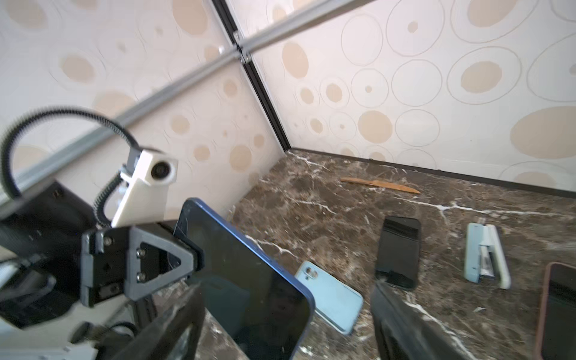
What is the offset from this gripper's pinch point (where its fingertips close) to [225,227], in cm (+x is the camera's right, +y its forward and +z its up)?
(-5.2, 7.7, 1.2)

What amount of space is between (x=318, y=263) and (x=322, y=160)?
384 mm

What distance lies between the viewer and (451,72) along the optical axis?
0.407 m

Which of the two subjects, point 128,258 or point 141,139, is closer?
point 128,258

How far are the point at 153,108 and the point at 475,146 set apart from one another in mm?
856

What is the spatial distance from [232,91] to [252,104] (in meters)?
0.098

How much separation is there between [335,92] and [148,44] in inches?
21.74

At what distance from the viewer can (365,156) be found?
2.286 ft

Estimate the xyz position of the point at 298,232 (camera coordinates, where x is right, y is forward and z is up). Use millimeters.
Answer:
(30, 568, -140)

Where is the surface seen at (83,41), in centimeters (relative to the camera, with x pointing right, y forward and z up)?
(-49.5, 48.6, 31.1)

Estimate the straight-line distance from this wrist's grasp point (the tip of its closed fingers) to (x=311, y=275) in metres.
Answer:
0.407

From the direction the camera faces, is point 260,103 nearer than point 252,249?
No

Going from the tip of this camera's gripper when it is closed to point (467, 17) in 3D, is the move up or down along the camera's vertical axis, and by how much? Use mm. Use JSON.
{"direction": "up", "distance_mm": 310}

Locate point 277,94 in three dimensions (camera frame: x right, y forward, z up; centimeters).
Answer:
(-3.9, 79.3, 31.2)

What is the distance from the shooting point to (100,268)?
181 mm

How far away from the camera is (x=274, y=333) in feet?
0.487

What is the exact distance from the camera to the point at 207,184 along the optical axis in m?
0.763

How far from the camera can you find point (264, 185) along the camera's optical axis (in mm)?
800

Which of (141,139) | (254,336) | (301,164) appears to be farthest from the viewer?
(301,164)

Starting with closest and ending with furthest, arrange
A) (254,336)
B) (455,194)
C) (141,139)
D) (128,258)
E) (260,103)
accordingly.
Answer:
(254,336) → (128,258) → (455,194) → (141,139) → (260,103)

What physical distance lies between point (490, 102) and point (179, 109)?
2.616ft

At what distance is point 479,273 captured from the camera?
0.324 metres

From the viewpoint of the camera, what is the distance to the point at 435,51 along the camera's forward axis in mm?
402

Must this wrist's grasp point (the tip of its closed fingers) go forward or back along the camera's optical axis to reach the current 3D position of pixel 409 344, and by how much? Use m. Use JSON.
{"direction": "back", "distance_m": 0.025}

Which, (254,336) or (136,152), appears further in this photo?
(136,152)

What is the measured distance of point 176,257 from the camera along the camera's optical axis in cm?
19.0
